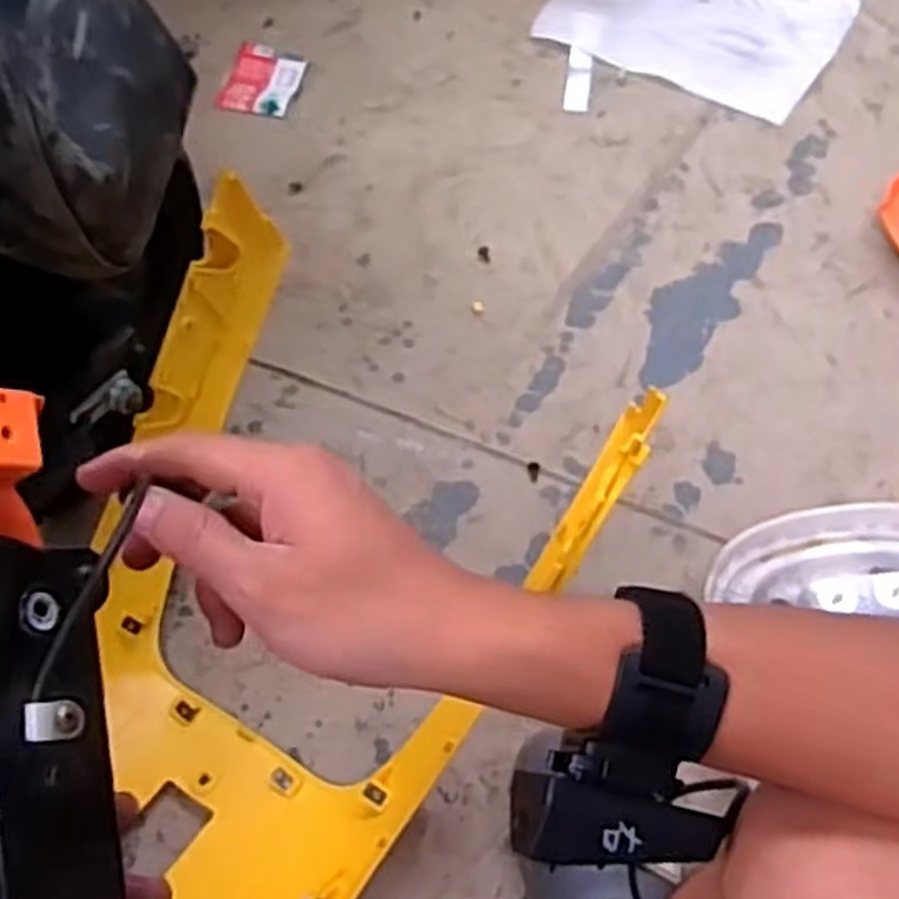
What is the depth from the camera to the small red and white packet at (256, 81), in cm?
112.7
